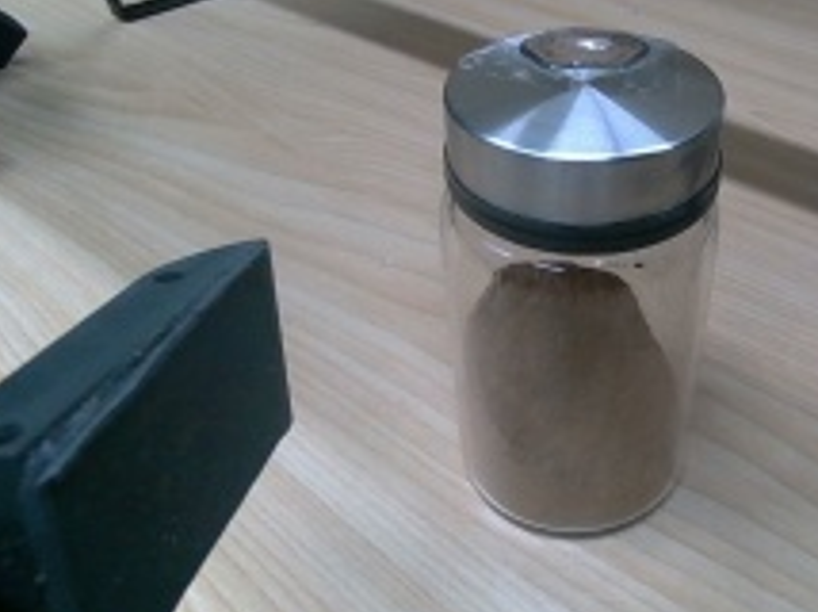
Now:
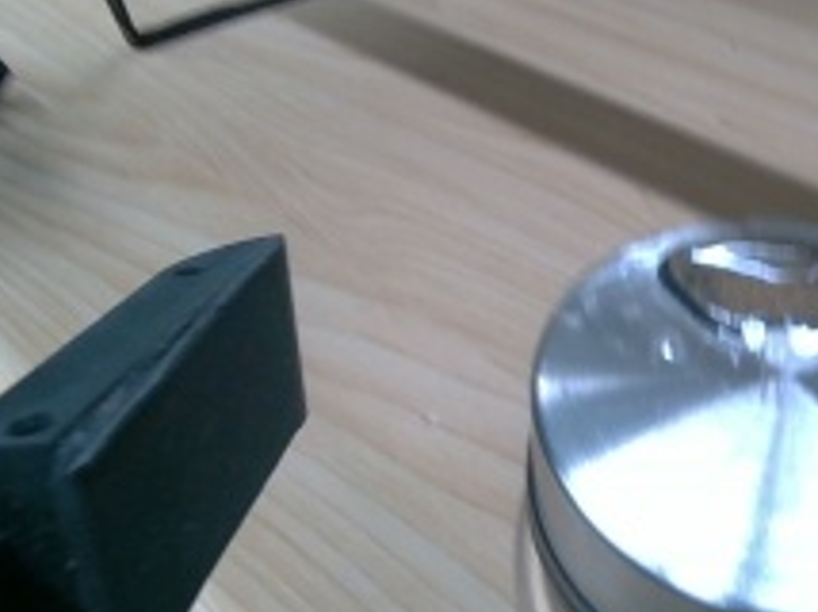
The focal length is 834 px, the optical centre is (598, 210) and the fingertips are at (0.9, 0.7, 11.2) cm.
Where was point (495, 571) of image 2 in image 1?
[436, 348]
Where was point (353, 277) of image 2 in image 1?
[321, 175]
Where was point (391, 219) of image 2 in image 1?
[350, 137]
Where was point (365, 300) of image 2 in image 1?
[332, 189]
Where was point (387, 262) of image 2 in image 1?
[348, 164]
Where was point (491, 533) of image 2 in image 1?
[432, 326]
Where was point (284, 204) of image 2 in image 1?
[262, 128]
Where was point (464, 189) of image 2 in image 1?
[409, 115]
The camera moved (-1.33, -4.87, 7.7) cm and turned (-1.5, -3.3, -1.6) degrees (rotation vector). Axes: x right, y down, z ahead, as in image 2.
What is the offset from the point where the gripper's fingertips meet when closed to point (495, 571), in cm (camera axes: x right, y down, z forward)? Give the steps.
In image 1: (436, 348)
Lens distortion: small
With the camera's turn undone = (436, 348) rotated by (1.5, 3.3, 1.6) degrees = (482, 321)
Parallax in y = 321 - 571 = -250 px
Pixels from centre = 321 - 210 = 111 px
Depth = (focal length × move down - pixels from centre × move ahead) / parallax = (834 × (-4.87) - 111 × 7.7) / (-250) = (-4061.58 - 854.7) / (-250) = -4916.28 / (-250) = 19.7 cm
Right of the camera = (x - centre x) × depth / focal length = (495 - 598) × 19.7 / 834 = -2.4 cm
Down from the camera = (y - centre y) × depth / focal length = (571 - 210) × 19.7 / 834 = 8.5 cm
Offset = (right, down, depth) - fingertips = (-2.4, 8.5, 19.7) - (0.9, 0.7, 11.2) = (-3.3, 7.8, 8.5) cm
If I closed now, would that point be between the fingertips? no
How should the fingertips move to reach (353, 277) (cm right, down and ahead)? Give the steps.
In image 1: (321, 175)
Lens distortion: small
With the camera's turn undone = (321, 175) rotated by (1.5, 3.3, 1.6) degrees = (374, 147)
Parallax in y = 147 - 277 = -130 px
Pixels from centre = 147 - 210 = -63 px
Depth = (focal length × move down - pixels from centre × move ahead) / parallax = (834 × (-4.87) - (-63) × 7.7) / (-130) = (-4061.58 - (-485.1)) / (-130) = -3576.48 / (-130) = 27.5 cm
Right of the camera = (x - centre x) × depth / focal length = (353 - 598) × 27.5 / 834 = -8.1 cm
Down from the camera = (y - centre y) × depth / focal length = (277 - 210) × 27.5 / 834 = 2.2 cm
Offset = (right, down, depth) - fingertips = (-8.1, 2.2, 27.5) - (0.9, 0.7, 11.2) = (-9.0, 1.5, 16.3) cm
If I closed now, would that point be between the fingertips? no
